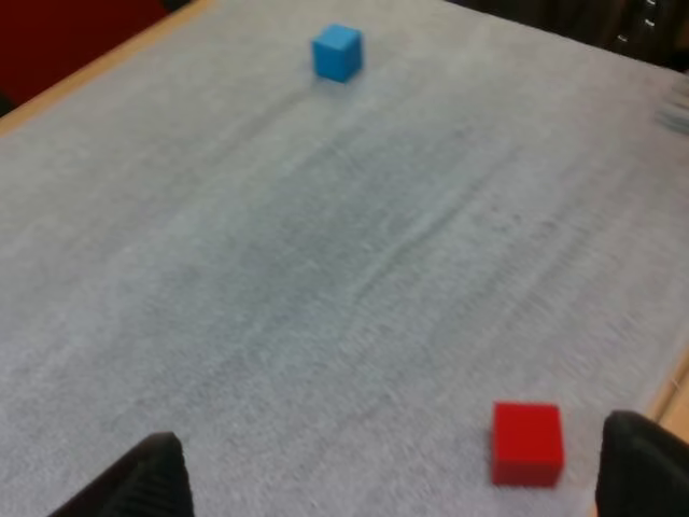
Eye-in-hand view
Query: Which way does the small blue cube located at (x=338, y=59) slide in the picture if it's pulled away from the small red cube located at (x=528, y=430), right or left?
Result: Left
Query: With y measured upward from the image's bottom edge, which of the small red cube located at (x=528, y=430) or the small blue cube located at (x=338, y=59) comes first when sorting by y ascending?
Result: The small red cube
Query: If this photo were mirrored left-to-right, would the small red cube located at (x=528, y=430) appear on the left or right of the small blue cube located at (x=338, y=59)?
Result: Left
